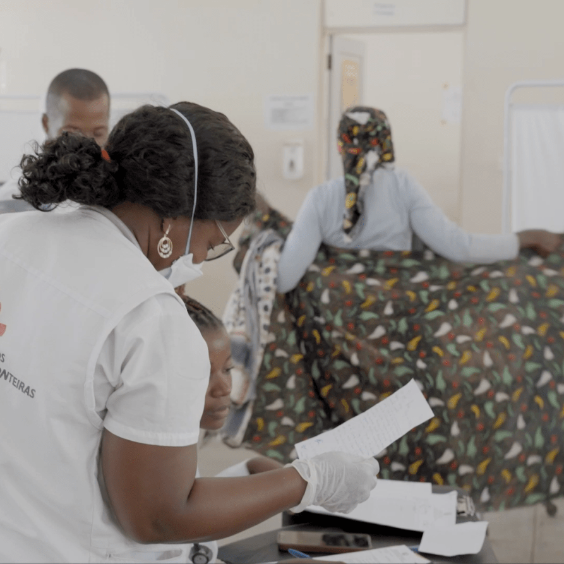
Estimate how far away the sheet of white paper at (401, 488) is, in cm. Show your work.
Opposite edges: (371, 491), (432, 492)
Real size ~ 12.1 cm
Size in pixels = sqrt((432 - 371)**2 + (492 - 491)**2) = 61 px
Focal length ~ 860 px
Depth = focal length * real size / size in pixels = 860 * 12.1 / 61 = 170.6 cm
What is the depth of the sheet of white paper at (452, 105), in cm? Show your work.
Opposite edges: (452, 86), (451, 123)
Real size ~ 38.8 cm
Size in pixels = sqrt((452 - 451)**2 + (123 - 86)**2) = 37 px
Depth = focal length * real size / size in pixels = 860 * 38.8 / 37 = 901.8 cm
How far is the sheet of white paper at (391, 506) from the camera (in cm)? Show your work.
Opposite edges: (309, 507), (456, 512)
Real size ~ 27.6 cm
Size in pixels = sqrt((456 - 309)**2 + (512 - 507)**2) = 147 px
Depth = focal length * real size / size in pixels = 860 * 27.6 / 147 = 161.5 cm
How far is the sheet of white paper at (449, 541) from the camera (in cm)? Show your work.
Opposite edges: (420, 544), (485, 536)
Real size ~ 11.2 cm
Size in pixels = sqrt((485 - 420)**2 + (544 - 536)**2) = 65 px
Depth = focal length * real size / size in pixels = 860 * 11.2 / 65 = 148.2 cm
